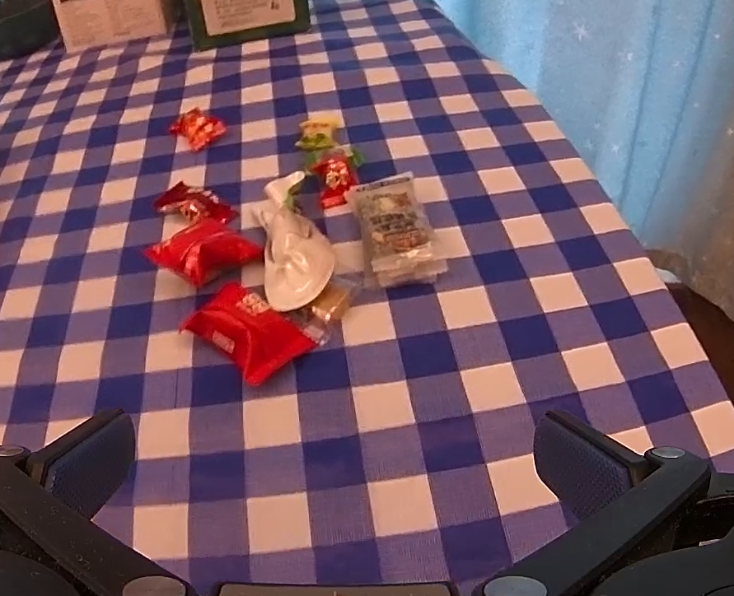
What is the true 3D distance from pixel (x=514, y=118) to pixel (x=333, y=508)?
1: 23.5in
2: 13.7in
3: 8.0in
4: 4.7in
2
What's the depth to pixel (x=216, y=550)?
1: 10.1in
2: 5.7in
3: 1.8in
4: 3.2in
1
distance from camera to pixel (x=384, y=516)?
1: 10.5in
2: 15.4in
1
